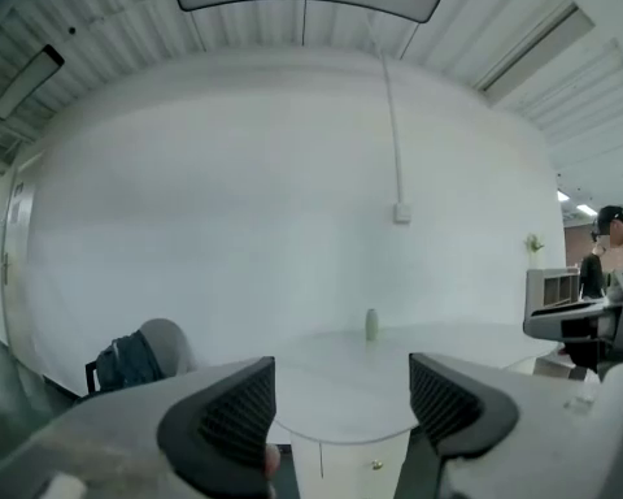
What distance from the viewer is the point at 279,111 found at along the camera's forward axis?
3.142 feet

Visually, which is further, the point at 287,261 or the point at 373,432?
the point at 287,261

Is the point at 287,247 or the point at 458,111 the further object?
the point at 458,111

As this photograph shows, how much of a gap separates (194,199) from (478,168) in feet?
5.649

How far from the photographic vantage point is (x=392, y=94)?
0.994m

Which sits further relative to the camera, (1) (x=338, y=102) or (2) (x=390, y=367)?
(1) (x=338, y=102)

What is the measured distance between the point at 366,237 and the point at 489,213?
907mm

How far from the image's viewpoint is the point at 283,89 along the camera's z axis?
0.972 m

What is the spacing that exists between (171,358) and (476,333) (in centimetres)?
143.7

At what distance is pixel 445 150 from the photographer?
38.45 inches

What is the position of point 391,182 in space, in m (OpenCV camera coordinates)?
(0.414, -0.358, 0.943)

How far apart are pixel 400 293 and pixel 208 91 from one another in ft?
5.290

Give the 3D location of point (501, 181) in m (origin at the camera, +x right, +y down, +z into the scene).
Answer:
(1.354, -0.515, 0.982)

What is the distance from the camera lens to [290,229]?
90.7 centimetres

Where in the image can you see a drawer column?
(356,491)

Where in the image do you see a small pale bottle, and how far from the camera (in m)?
(371, 325), 0.760 m

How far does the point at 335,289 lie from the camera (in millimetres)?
890

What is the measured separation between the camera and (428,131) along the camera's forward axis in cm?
98.2

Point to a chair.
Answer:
(156,347)

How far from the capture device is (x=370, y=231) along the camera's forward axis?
918mm
